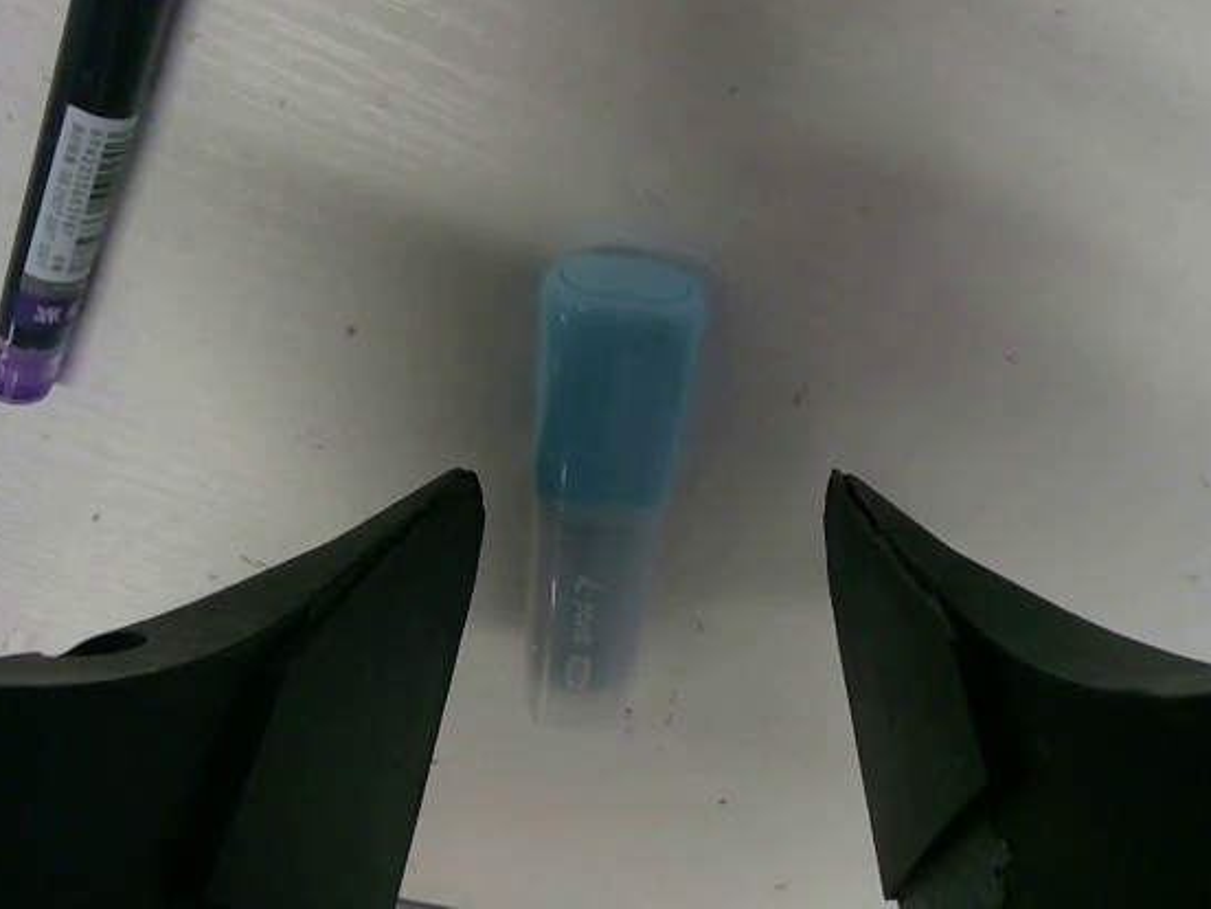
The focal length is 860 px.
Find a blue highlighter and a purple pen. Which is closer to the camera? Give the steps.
Blue highlighter: pixel (617, 449), depth ≈ 13.6 cm
Purple pen: pixel (95, 97), depth ≈ 10.8 cm
Depths: 10.8 < 13.6
Closer to the camera: purple pen
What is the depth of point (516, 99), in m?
0.117
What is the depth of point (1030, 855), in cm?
6.6
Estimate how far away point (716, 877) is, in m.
0.271
